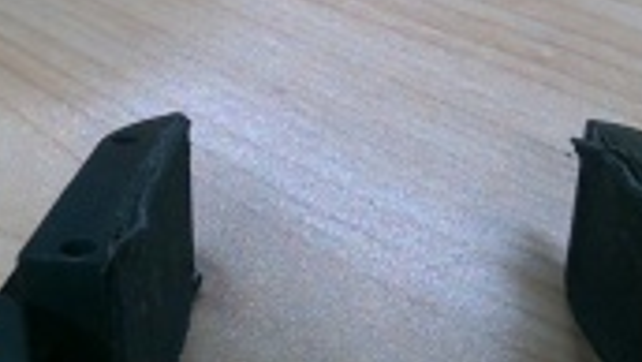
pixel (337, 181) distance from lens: 116 mm
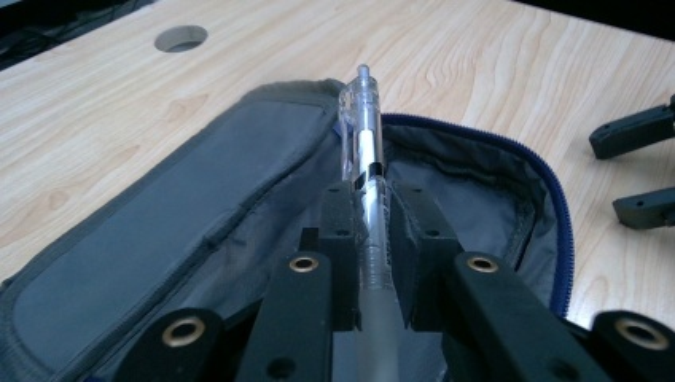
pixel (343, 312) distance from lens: 82 mm
